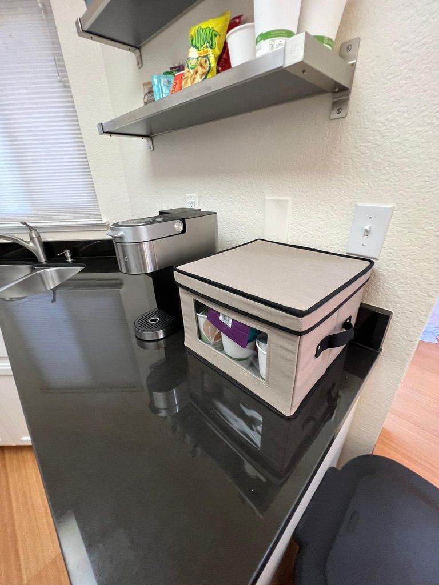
sensor-to-light switch plate located at column 368, row 229 distance: 61.1 centimetres.
sensor-to-storage box lid located at column 279, row 275 distance: 54.6 centimetres.
sensor-to-snack package located at column 204, row 49 distance: 63.4 centimetres.
sensor-to-white paper cup located at column 241, row 44 distance: 55.8 centimetres.
sensor-to-coffee maker located at column 162, row 259 distance: 70.0 centimetres.
sensor-to-pixel column 286, row 31 distance: 48.0 centimetres.
closer: pixel column 354, row 167 or pixel column 246, row 124: Pixel column 354, row 167.
